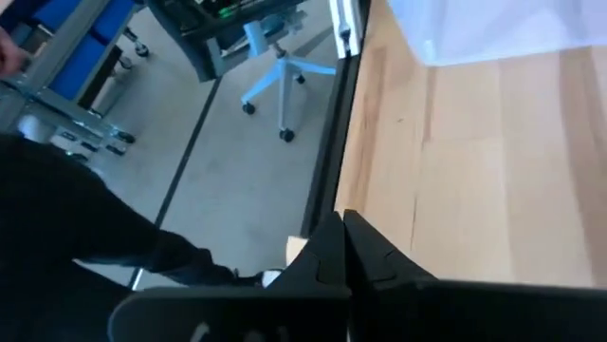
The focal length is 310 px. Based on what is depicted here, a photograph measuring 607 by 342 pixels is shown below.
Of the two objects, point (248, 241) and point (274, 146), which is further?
point (274, 146)

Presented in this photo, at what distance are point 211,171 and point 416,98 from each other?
1.197 m

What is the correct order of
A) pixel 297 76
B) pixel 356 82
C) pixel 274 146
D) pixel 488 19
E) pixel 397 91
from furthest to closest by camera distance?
1. pixel 297 76
2. pixel 274 146
3. pixel 356 82
4. pixel 397 91
5. pixel 488 19

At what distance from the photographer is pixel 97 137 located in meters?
1.619

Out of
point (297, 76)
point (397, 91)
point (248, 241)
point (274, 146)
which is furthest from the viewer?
point (297, 76)

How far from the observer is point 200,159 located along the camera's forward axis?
1383 millimetres

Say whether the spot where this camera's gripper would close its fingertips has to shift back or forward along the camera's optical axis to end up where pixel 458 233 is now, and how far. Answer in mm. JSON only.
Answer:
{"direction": "forward", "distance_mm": 50}

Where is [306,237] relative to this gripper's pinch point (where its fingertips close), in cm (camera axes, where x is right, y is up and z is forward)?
(-1.1, -2.4, 9.4)

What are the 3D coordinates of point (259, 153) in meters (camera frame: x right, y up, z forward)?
(-0.186, 0.076, 1.204)

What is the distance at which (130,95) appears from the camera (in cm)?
210.8

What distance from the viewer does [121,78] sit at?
2.209 m

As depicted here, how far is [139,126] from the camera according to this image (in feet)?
5.944

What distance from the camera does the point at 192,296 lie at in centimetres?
3.4

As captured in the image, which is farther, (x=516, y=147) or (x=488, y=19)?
(x=488, y=19)

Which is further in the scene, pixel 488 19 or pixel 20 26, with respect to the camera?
pixel 20 26

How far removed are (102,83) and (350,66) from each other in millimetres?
2031

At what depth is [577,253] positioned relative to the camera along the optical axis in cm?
13.2

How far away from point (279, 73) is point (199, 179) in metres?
0.558

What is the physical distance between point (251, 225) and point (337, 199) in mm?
892

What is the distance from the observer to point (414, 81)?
0.217 metres

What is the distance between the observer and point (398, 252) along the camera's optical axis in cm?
7.4

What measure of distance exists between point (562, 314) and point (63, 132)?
76.56 inches

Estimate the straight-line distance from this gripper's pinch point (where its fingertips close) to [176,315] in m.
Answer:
0.078

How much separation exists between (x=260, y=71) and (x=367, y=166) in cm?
136.6

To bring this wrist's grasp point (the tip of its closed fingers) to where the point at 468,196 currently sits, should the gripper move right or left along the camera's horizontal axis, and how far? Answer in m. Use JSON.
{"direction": "right", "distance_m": 0.076}

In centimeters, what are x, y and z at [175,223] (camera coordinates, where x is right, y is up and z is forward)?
(-54.3, -21.0, 126.8)

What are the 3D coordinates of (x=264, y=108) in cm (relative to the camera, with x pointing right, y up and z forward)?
(-18.4, 27.4, 131.8)
